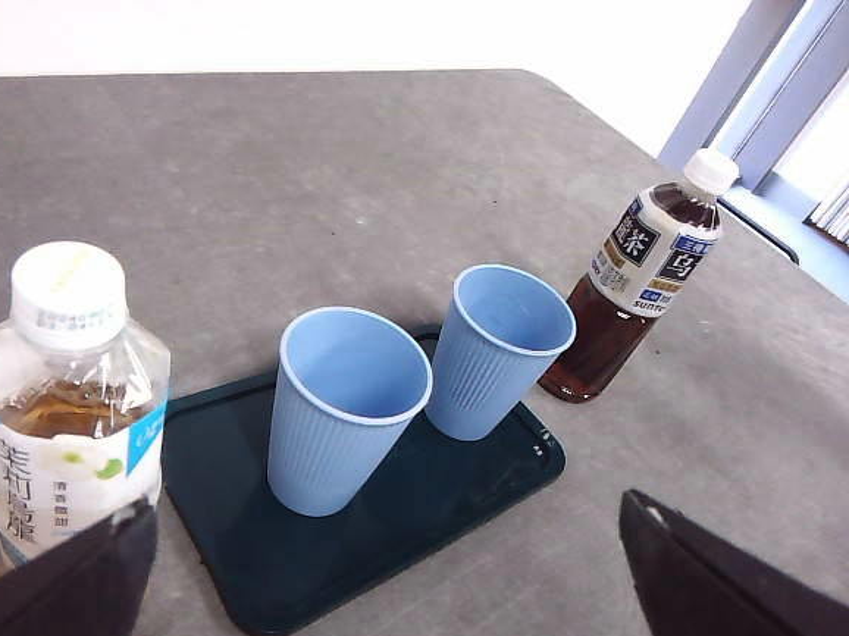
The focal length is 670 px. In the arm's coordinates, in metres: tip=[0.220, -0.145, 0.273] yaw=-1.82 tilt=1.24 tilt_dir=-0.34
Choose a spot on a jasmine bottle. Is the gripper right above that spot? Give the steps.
Jasmine bottle: pixel (63, 404)
Spot straight below the gripper: below the picture
Gap right in the picture ≈ -0.088 m
Gap up in the picture ≈ 0.073 m
Picture right, in the arm's axes = (cos(yaw), sin(yaw)) = (cos(-1.82), sin(-1.82)) = (-0.247, -0.969)
Picture up, in the arm's axes = (-sin(yaw), cos(yaw)) = (0.969, -0.247)
Move = gap right × picture right + gap up × picture up = -0.088 × (-0.247, -0.969) + 0.073 × (0.969, -0.247) = (0.092, 0.067) m
Goal = tip + move = (0.220, -0.145) + (0.092, 0.067) = (0.312, -0.078) m
Distance to move = √(0.092² + 0.067²) = 0.114 m
Lined up (within 0.02 m)? 0.114 ≥ 0.02, so no
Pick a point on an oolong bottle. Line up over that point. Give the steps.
Oolong bottle: pixel (638, 279)
Spot straight below the gripper: below the picture
Gap right in the picture ≈ 0.208 m
Gap up in the picture ≈ 0.314 m
Picture right, in the arm's axes = (cos(yaw), sin(yaw)) = (cos(-1.82), sin(-1.82)) = (-0.247, -0.969)
Picture up, in the arm's axes = (-sin(yaw), cos(yaw)) = (0.969, -0.247)
Move = gap right × picture right + gap up × picture up = 0.208 × (-0.247, -0.969) + 0.314 × (0.969, -0.247) = (0.253, -0.279) m
Goal = tip + move = (0.220, -0.145) + (0.253, -0.279) = (0.473, -0.424) m
Distance to move = √(0.253² + (-0.279)²) = 0.377 m
Lined up before moving (within 0.02 m)? 0.377 ≥ 0.02, so no
